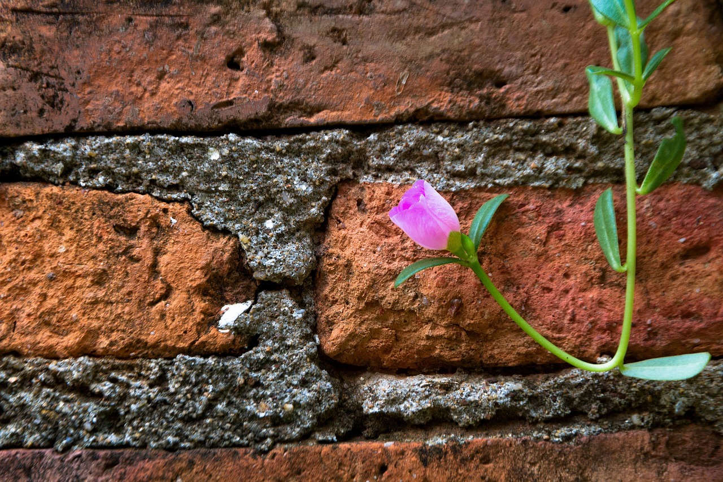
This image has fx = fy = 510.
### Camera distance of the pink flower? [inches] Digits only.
6.0

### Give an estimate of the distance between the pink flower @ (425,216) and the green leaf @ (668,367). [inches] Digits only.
3.2

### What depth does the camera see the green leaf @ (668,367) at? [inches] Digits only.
5.8

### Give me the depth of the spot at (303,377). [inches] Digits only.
6.9

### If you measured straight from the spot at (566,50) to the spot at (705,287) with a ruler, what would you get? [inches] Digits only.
3.5

